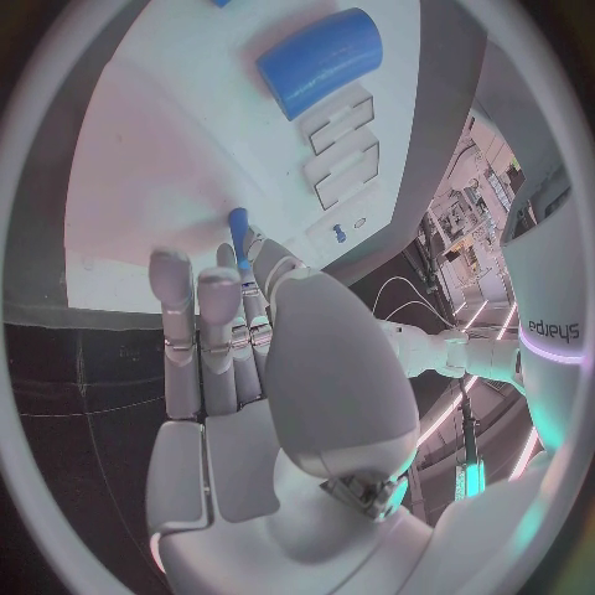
range to the small blue peg located at (238, 234): 12.5 centimetres
lens-to-spot at (283, 182) distance: 13.6 centimetres
distance from camera to the spot at (185, 155): 7.8 centimetres
